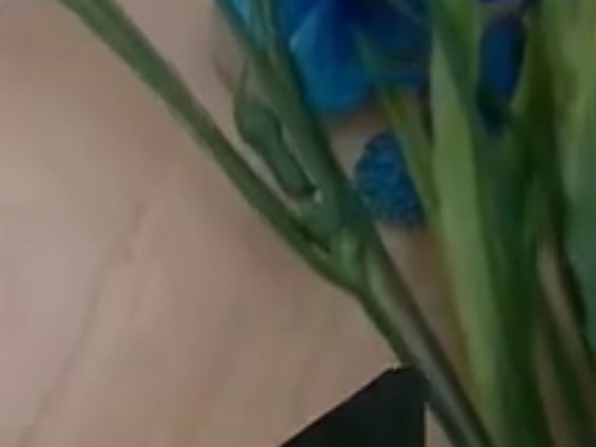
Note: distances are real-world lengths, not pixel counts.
What is the Euclidean distance between point x=541, y=111 and point x=333, y=186? 3.0 centimetres
How far does point x=9, y=158 sit from point x=172, y=23? 2.9 centimetres
Along the viewing direction, how far away is point x=476, y=215? 11.3 centimetres
How far into the scene is point x=26, y=4, counting from the camera? 13.9 centimetres
Say whether point x=541, y=111 is located less than 7 centimetres from the camera that shot this. nope
